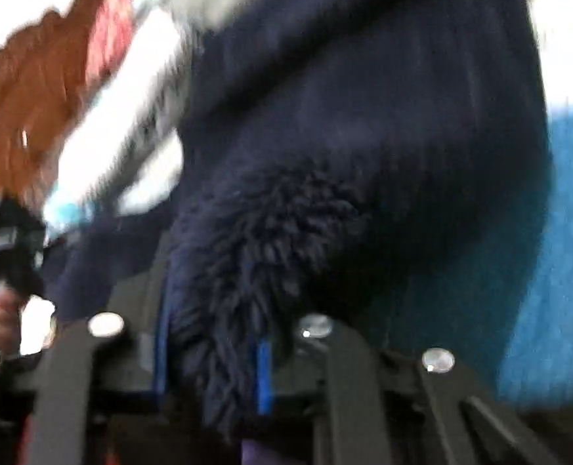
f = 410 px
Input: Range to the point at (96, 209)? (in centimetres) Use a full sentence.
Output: The distance from the camera to the point at (96, 209) is 77.3 centimetres.
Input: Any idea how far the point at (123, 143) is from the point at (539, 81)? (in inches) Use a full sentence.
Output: A straight line from the point at (123, 143) to the point at (539, 81) would be 28.6 inches long.
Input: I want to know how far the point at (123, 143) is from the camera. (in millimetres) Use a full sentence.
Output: In camera coordinates, the point at (123, 143) has a depth of 737 millimetres.
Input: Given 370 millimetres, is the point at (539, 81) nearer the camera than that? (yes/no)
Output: Yes.
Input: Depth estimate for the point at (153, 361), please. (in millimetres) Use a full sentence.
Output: The z-distance from the camera to the point at (153, 361) is 78 millimetres.
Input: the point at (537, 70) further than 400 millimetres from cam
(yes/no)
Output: No.
